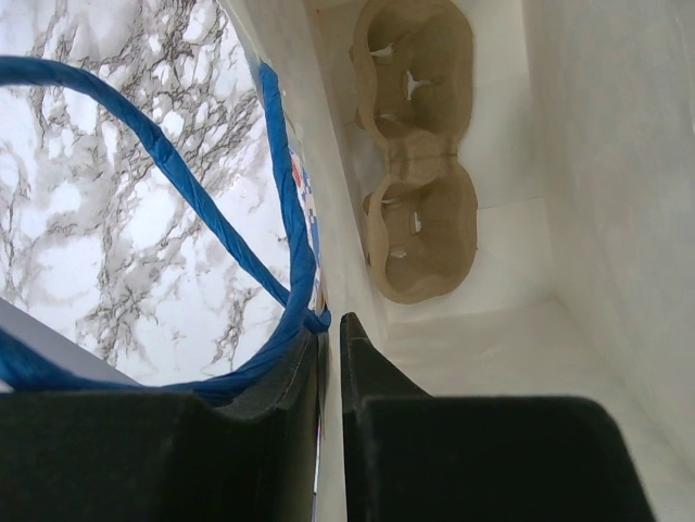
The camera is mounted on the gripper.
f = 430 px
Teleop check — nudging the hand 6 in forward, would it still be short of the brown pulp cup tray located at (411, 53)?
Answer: yes
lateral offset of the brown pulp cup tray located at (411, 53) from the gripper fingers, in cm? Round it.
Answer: 5 cm right
